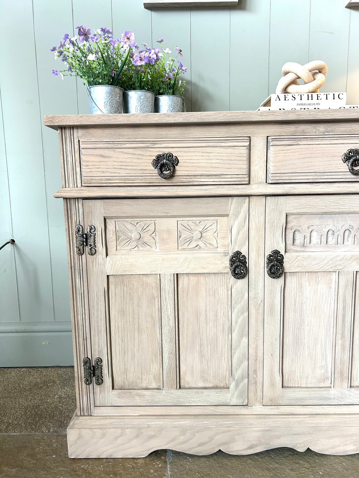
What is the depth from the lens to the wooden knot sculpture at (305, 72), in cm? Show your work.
Opposite edges: (278, 81), (325, 80)
True size across the view: about 15.8 cm
Size in the image = sqrt((325 - 278)^2 + (81 - 80)^2) = 47 px
Focal length: about 320 px
Depth = focal length * true size / size in the image = 320 * 15.8 / 47 = 107.6 cm
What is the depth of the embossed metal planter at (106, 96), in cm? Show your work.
Opposite edges: (88, 98), (122, 98)
True size across the view: about 11.3 cm
Size in the image = 122 - 88 = 34 px
Depth = focal length * true size / size in the image = 320 * 11.3 / 34 = 106.4 cm
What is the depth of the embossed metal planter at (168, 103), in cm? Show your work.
Opposite edges: (154, 103), (182, 103)
True size across the view: about 10.8 cm
Size in the image = 182 - 154 = 28 px
Depth = focal length * true size / size in the image = 320 * 10.8 / 28 = 123.4 cm
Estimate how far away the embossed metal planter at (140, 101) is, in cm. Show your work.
Opposite edges: (123, 100), (154, 100)
True size across the view: about 10.7 cm
Size in the image = 154 - 123 = 31 px
Depth = focal length * true size / size in the image = 320 * 10.7 / 31 = 110.5 cm
